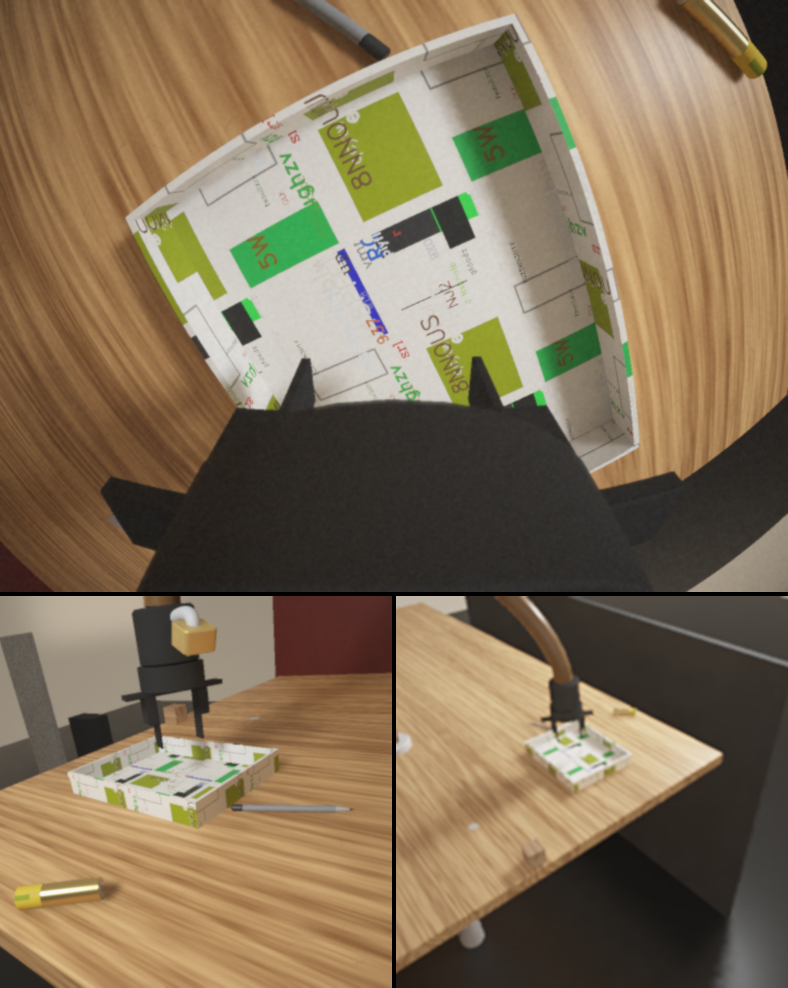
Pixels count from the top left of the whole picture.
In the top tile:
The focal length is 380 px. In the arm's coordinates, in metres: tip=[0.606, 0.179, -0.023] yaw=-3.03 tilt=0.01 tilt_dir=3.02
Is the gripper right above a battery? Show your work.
Battery: pixel (726, 35)
Where the gripper would land: (390, 324)
Gap right in the picture ≈ 0.180 m
Gap up in the picture ≈ 0.160 m
Picture right, in the arm's axes = (cos(yaw), sin(yaw)) = (cos(-3.03), sin(-3.03)) = (-0.994, -0.111)
Picture up, in the arm's axes = (-sin(yaw), cos(yaw)) = (0.111, -0.994)
Move = gap right × picture right + gap up × picture up = 0.180 × (-0.994, -0.111) + 0.160 × (0.111, -0.994) = (-0.161, -0.179) m
New position = tip + move = (0.606, 0.179) + (-0.161, -0.179) = (0.445, 0.000) m
Length of the move = √((-0.161)² + (-0.179)²) = 0.241 m
Lined up (within 0.02 m)? 0.241 ≥ 0.02, so no
